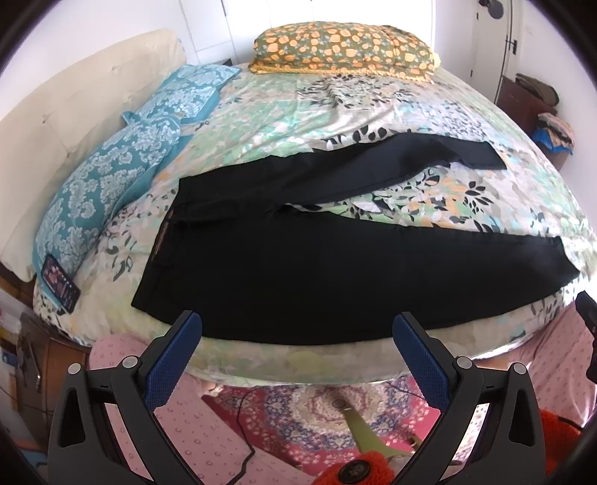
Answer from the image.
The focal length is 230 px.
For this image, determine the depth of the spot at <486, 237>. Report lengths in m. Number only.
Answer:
0.324
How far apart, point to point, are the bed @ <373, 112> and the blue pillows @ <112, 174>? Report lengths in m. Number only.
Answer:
0.827
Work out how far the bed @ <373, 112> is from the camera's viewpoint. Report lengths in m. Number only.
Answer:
0.617
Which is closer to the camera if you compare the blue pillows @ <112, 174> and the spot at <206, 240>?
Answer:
spot at <206, 240>
